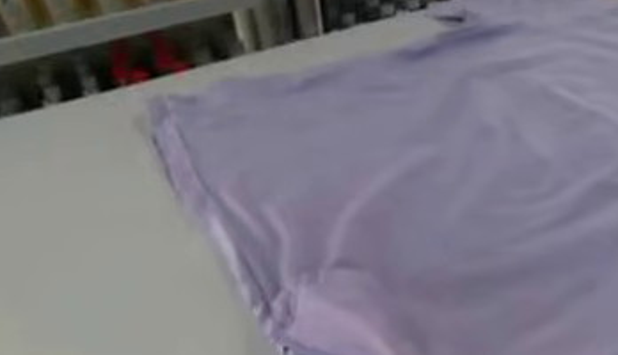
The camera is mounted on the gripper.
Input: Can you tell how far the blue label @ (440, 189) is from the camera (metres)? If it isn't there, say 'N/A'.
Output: N/A
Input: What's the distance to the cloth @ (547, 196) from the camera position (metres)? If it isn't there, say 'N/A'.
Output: 0.353 meters
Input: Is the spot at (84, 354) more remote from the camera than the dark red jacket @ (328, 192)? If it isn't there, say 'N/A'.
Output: N/A
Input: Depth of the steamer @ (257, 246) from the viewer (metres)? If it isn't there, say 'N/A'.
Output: N/A
